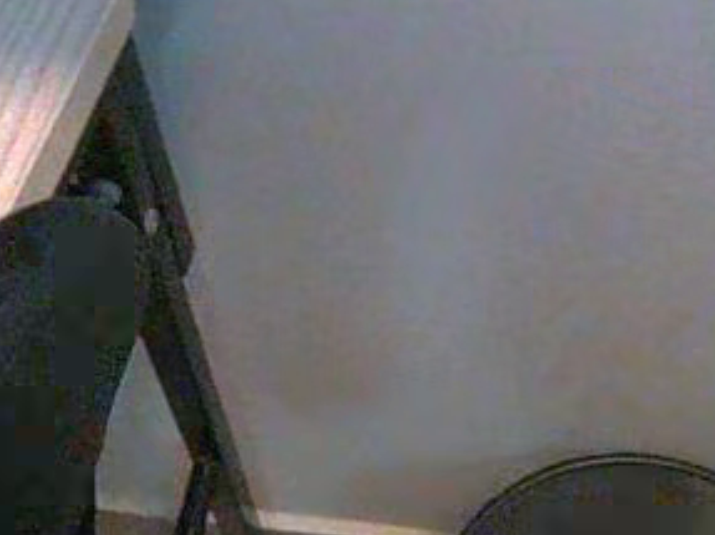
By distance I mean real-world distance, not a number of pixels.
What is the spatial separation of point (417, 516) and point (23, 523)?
776 millimetres

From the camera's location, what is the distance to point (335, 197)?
50.2 cm

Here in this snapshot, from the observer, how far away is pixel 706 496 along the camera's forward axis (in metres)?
0.679

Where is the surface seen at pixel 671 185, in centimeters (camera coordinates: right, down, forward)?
(14.5, -3.8, 46.5)

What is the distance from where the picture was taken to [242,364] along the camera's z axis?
2.140 ft

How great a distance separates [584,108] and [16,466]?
0.389 meters

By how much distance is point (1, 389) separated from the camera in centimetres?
7.0

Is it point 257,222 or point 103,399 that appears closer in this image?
point 103,399

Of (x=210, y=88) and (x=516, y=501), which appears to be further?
(x=516, y=501)

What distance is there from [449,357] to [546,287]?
9.2cm

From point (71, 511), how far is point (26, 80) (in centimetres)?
17.2

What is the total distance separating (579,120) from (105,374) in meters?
0.375

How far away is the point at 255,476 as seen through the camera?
2.629ft

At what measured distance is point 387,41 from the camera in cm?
41.6

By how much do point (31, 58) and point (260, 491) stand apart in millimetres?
630

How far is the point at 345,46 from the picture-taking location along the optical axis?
421 mm

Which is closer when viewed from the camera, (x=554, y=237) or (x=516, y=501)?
(x=554, y=237)

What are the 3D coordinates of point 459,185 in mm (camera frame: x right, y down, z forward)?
(49, -39, 484)

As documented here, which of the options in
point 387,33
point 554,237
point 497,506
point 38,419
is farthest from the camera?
point 497,506

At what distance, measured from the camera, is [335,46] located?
0.421m

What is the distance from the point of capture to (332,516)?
33.38 inches

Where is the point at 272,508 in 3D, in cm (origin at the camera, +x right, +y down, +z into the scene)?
(-6.9, 19.7, 85.3)

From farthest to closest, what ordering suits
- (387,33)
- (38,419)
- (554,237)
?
(554,237) > (387,33) > (38,419)
